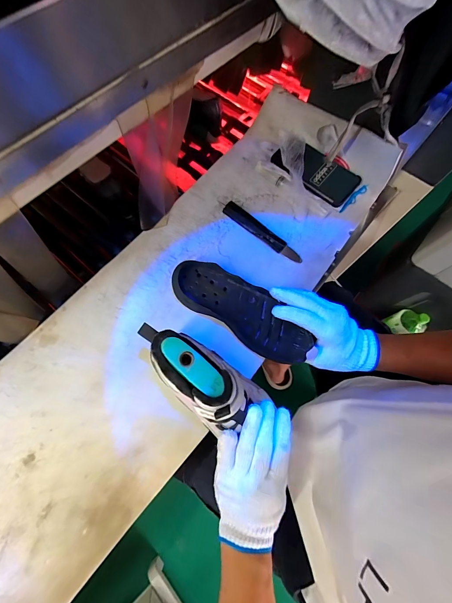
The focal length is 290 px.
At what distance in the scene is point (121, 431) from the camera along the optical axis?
414 millimetres

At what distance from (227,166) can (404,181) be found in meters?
0.35

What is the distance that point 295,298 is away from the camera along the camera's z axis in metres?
0.44

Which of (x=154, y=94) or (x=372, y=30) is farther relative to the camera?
(x=154, y=94)

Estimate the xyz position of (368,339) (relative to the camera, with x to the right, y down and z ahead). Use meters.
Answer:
(0.222, 0.057, 0.468)

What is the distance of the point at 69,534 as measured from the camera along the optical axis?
0.37 metres

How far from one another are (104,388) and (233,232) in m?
0.34

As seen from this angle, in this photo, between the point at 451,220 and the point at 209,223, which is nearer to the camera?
the point at 209,223

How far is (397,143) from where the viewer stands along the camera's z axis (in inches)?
19.31

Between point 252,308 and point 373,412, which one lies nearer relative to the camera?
point 373,412

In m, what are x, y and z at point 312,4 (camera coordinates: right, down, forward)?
(0.086, -0.295, 0.277)

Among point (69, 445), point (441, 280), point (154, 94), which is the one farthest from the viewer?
point (441, 280)

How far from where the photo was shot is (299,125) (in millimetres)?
578

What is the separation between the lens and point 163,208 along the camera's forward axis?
1.651ft

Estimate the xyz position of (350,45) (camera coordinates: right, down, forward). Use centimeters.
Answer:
(13.7, -28.2, 31.2)

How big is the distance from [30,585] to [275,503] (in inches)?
12.11

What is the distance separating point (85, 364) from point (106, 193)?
30.0 cm

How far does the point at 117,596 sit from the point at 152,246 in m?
1.10

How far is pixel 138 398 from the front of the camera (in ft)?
1.40

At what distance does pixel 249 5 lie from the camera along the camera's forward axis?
0.35 metres

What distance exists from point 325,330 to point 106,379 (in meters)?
0.33

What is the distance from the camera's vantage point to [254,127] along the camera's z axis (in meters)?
0.60

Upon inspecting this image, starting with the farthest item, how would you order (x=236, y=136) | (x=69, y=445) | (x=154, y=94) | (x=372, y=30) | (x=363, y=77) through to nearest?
(x=236, y=136), (x=363, y=77), (x=69, y=445), (x=154, y=94), (x=372, y=30)
